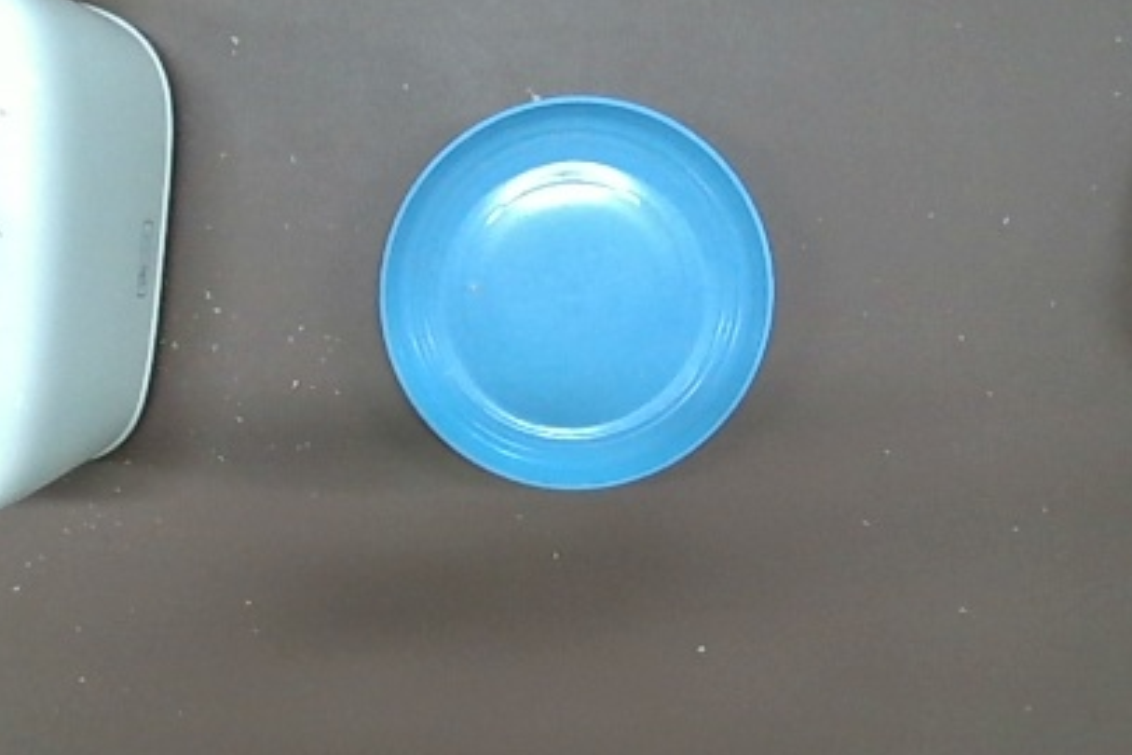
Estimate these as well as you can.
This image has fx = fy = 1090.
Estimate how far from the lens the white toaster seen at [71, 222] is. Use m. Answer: 0.429 metres
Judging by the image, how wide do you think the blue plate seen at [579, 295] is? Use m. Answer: 0.199 metres
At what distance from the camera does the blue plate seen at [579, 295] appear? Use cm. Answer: 56.6 centimetres
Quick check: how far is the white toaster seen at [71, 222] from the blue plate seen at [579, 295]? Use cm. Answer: 25.6 centimetres
